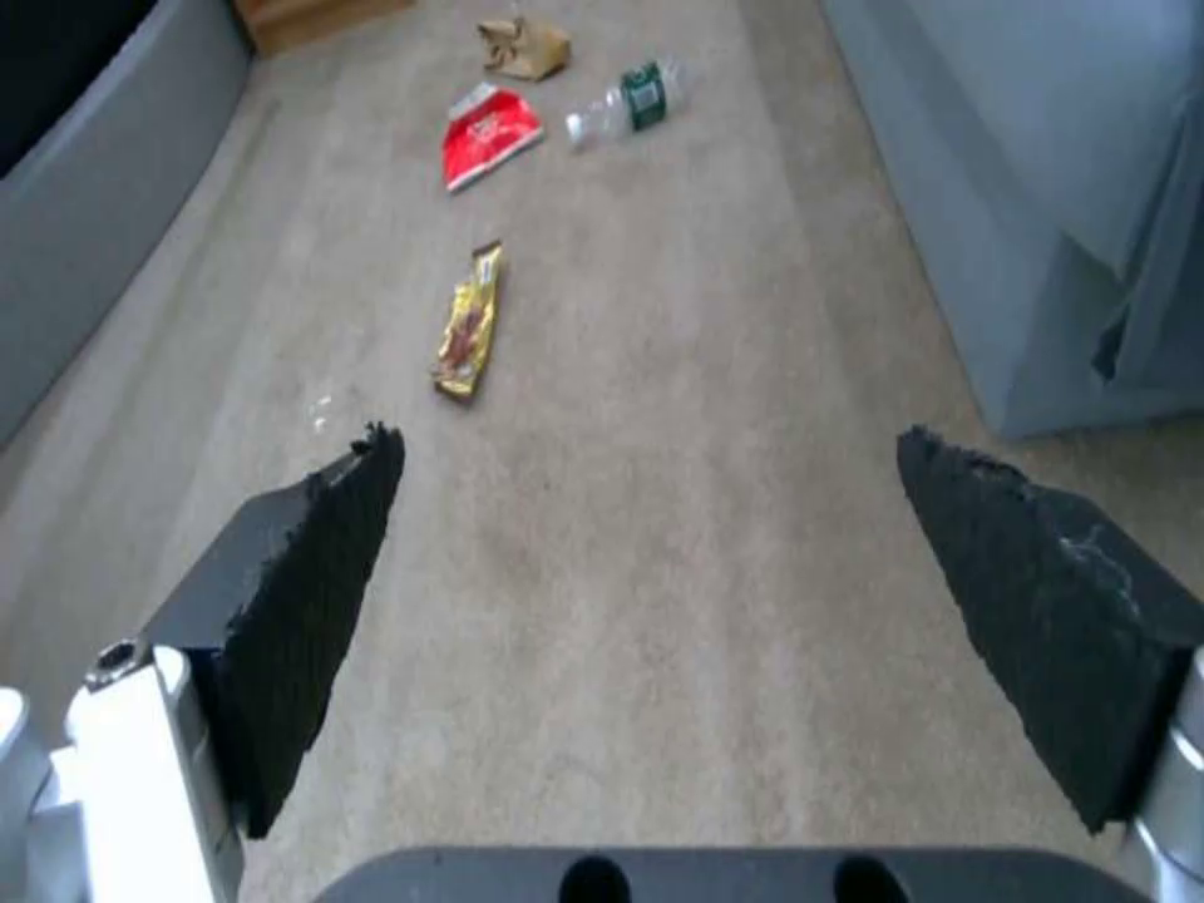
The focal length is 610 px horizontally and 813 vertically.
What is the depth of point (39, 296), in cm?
93.1
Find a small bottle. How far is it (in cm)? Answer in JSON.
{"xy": [626, 103], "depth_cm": 89.3}
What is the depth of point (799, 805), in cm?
43.7
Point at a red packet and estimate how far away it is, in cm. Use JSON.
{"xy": [491, 132], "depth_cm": 95.4}
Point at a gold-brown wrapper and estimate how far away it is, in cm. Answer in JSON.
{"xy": [468, 322], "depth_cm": 77.2}
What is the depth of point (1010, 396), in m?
0.493
